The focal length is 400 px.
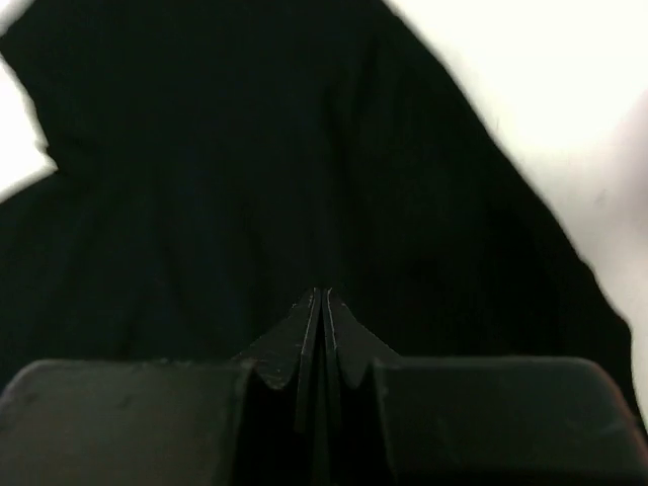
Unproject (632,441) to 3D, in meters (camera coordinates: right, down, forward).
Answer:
(0.023, 0.015, 0.029)

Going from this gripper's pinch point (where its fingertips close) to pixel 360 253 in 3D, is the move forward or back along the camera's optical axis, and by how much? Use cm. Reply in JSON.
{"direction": "forward", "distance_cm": 6.7}

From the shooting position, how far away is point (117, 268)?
0.25 m

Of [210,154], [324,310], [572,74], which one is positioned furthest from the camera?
[210,154]

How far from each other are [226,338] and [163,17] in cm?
19.8

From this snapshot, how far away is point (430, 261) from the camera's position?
0.690ft

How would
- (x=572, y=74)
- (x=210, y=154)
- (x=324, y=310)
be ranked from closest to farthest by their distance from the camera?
(x=324, y=310), (x=572, y=74), (x=210, y=154)

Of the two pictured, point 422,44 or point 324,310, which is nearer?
point 324,310

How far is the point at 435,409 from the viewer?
30 millimetres

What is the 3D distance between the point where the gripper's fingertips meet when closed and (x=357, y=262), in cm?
7.1

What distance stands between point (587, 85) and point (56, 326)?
335 millimetres

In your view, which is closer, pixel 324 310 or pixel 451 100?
pixel 324 310

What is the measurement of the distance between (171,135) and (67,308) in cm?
13.0

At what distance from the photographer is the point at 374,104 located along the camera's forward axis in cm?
21.4

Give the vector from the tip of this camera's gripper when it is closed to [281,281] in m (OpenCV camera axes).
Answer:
(-0.020, 0.004, 0.075)

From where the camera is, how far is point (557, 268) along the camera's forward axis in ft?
0.64

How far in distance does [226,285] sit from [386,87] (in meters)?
0.14

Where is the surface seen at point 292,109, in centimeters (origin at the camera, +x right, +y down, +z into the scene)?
(-1.7, -7.4, 22.2)

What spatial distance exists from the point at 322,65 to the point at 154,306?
17.2cm

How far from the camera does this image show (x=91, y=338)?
0.821 ft

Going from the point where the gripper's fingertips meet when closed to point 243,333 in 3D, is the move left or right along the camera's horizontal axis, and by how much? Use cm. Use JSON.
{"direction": "left", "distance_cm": 4.2}

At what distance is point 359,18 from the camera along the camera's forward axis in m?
0.22

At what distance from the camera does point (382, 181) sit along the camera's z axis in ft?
0.71

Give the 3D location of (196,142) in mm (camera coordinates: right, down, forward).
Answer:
(-74, -59, 235)

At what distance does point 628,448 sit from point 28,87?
1.110 feet

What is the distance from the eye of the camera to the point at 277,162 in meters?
0.23
